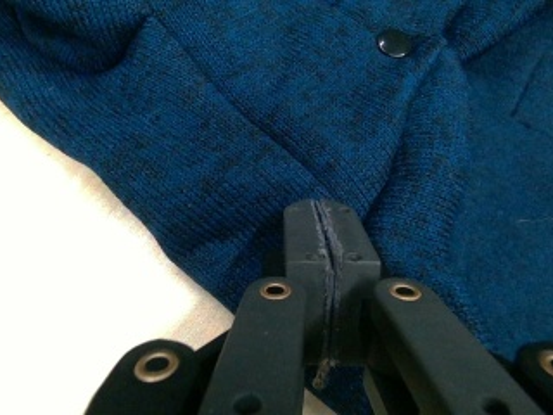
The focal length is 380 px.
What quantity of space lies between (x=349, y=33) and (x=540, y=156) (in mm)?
80

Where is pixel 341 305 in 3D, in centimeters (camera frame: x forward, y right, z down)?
(7.7, 1.3, 2.0)

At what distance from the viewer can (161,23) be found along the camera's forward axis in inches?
4.95

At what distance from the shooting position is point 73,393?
0.333 feet

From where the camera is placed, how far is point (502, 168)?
4.89 inches

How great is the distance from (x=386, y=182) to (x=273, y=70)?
5.7 centimetres

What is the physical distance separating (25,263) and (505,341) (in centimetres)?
13.5

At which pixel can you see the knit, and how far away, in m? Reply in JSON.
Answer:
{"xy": [477, 173], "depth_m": 0.117}

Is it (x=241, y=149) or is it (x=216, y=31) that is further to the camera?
(x=216, y=31)

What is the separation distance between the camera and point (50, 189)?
0.397ft

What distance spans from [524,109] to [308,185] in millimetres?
97

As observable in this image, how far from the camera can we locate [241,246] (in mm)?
94

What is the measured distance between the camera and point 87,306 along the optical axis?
0.109 metres

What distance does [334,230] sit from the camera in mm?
84

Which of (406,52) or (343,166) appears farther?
(406,52)

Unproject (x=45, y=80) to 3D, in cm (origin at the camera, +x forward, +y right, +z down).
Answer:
(12.2, -7.4, -4.1)

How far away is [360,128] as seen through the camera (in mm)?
120

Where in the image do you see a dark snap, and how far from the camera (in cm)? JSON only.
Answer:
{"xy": [393, 42], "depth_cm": 13.3}
